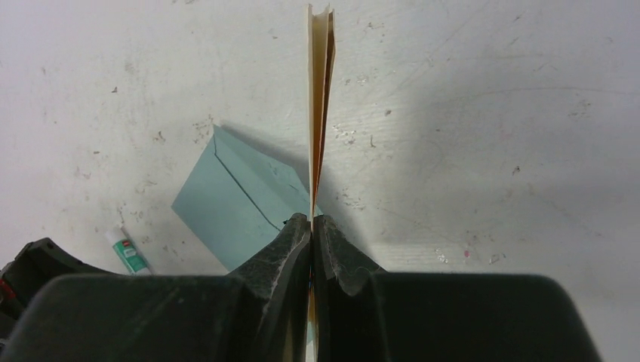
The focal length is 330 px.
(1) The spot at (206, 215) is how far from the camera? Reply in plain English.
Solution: The depth of the spot at (206, 215) is 0.370 m.
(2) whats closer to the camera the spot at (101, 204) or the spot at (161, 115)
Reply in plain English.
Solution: Measured from the camera, the closer of the spot at (101, 204) and the spot at (161, 115) is the spot at (161, 115).
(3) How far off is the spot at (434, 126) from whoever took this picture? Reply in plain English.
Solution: Measured from the camera, the spot at (434, 126) is 0.262 m away.
